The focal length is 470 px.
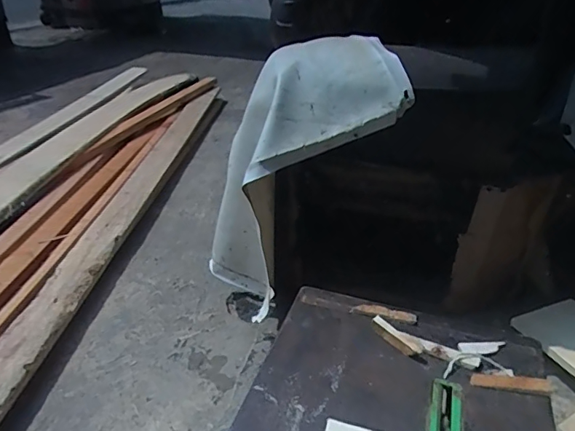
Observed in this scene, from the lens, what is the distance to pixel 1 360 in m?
0.801

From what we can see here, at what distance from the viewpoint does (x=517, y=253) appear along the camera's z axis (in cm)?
93.2

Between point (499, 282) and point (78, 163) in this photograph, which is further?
point (78, 163)

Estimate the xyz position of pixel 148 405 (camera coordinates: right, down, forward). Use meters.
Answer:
(-0.234, 0.321, 0.796)

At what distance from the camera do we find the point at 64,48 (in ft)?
8.254

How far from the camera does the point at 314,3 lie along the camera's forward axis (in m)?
0.789

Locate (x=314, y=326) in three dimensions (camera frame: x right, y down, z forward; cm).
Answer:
(3.6, 15.0, 63.7)

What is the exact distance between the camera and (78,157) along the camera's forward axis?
139.9 cm

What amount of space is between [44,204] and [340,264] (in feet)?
2.601

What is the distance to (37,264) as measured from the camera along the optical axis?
3.380 ft

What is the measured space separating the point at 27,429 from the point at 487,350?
69.7cm

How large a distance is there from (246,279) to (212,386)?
8.82 inches

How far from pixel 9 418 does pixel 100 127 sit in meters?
1.024

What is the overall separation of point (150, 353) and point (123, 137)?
0.922 metres

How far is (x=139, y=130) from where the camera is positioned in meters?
1.653

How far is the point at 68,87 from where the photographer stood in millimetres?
2118

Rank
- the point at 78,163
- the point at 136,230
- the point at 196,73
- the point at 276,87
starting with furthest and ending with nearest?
the point at 196,73
the point at 78,163
the point at 136,230
the point at 276,87

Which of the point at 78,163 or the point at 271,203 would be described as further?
the point at 78,163

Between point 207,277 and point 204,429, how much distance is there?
38.1 centimetres

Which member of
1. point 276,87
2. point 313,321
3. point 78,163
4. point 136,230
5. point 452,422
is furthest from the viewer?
point 78,163

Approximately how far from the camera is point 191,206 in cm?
136.1

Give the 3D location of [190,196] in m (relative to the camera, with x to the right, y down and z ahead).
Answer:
(-0.295, -0.056, 1.428)

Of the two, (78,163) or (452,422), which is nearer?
(452,422)
